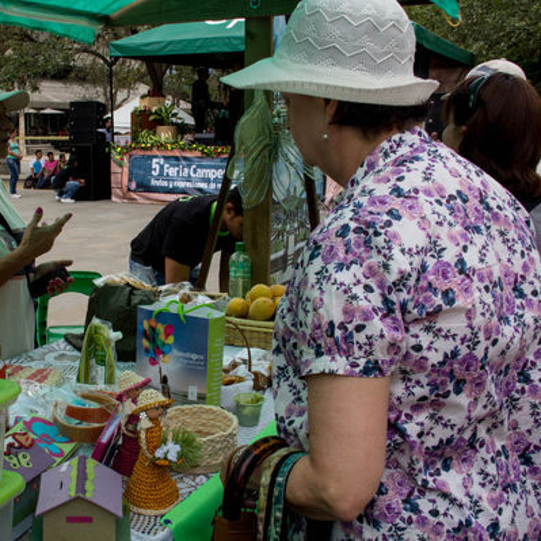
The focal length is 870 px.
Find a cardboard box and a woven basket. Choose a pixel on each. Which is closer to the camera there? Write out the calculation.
Cardboard box: pixel (182, 350), depth ≈ 207.4 cm
Woven basket: pixel (206, 431), depth ≈ 186.9 cm
Depths: 186.9 < 207.4
Closer to the camera: woven basket
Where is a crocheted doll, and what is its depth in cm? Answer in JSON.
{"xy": [147, 467], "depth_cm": 167.2}
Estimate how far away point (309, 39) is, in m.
1.475
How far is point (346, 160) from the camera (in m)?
1.446
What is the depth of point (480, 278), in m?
1.339
